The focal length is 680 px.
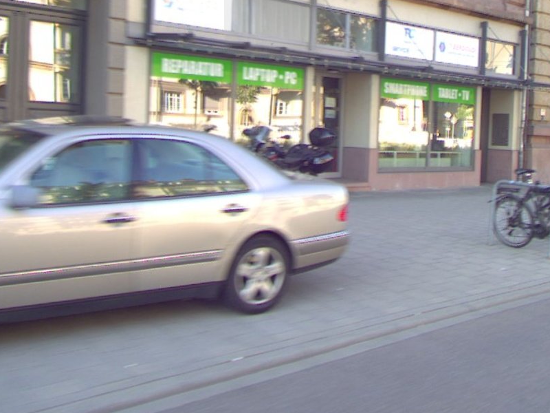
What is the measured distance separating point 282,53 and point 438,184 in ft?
18.3

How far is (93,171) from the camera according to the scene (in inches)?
218

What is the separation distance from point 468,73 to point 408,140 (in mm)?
2115

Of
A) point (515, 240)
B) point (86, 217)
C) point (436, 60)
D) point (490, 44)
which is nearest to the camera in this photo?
point (86, 217)

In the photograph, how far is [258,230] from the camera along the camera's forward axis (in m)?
5.50

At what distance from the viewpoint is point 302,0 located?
516 inches

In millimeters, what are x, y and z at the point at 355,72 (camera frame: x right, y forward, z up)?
(1815, 15080, 2872)

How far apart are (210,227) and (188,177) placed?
93 centimetres

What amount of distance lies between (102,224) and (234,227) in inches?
41.4

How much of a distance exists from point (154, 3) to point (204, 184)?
248 inches

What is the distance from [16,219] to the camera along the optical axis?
14.2 ft

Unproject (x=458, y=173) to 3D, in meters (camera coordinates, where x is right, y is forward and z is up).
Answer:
(4.53, 16.86, 0.80)

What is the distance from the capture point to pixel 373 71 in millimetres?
14682

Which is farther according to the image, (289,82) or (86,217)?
(289,82)

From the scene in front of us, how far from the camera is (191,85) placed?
20242 millimetres

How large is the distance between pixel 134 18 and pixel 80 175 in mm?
6117

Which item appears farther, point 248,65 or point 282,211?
point 248,65

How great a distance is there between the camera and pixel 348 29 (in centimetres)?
1505

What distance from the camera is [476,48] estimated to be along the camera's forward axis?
1684cm

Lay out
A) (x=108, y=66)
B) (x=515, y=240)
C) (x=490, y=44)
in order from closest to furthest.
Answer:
1. (x=515, y=240)
2. (x=108, y=66)
3. (x=490, y=44)

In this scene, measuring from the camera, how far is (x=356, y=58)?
12447 millimetres

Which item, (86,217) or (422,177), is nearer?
(86,217)

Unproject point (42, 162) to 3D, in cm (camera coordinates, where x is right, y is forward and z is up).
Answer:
(-161, 472, 30)
